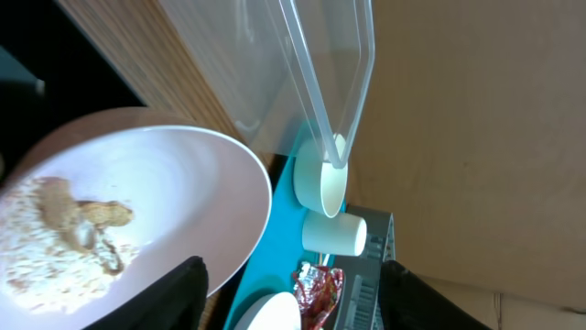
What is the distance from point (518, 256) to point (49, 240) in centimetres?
105.6

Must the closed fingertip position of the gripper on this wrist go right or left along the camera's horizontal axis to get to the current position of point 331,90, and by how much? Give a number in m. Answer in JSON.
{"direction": "right", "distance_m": 0.044}

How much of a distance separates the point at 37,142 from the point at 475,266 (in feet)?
3.85

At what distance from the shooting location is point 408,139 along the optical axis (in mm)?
627

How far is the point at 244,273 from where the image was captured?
30.6 cm

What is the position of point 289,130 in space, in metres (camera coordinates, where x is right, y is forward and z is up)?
(-0.004, 0.253, 0.030)

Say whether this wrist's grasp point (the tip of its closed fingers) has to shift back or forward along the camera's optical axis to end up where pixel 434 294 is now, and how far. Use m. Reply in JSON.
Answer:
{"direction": "back", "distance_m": 0.027}

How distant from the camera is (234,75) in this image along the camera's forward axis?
244 millimetres

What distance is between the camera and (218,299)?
11.12 inches

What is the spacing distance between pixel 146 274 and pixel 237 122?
150 mm

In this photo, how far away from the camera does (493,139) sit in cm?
55.3

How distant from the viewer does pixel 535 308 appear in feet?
3.39

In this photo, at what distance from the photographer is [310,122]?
0.749 ft

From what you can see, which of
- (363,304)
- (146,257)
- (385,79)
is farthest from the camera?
(363,304)

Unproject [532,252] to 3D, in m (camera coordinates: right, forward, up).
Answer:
(0.652, 0.804, -0.236)

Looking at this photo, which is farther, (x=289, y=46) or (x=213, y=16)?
(x=213, y=16)

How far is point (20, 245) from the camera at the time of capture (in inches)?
5.11

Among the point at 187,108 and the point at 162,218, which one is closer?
the point at 162,218

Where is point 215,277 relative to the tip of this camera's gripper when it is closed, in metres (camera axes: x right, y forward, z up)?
(-0.049, 0.094, -0.037)

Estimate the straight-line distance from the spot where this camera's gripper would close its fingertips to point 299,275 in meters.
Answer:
0.36

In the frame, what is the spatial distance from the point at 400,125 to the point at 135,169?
535 millimetres

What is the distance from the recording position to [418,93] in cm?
52.7

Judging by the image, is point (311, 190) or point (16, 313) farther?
point (311, 190)

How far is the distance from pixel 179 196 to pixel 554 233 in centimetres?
88.0

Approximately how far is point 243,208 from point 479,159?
1.915 feet

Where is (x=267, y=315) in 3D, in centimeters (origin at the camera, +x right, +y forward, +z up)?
(-3.2, 35.9, -18.1)

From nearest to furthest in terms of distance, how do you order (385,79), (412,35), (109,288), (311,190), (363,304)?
(109,288) < (311,190) < (412,35) < (385,79) < (363,304)
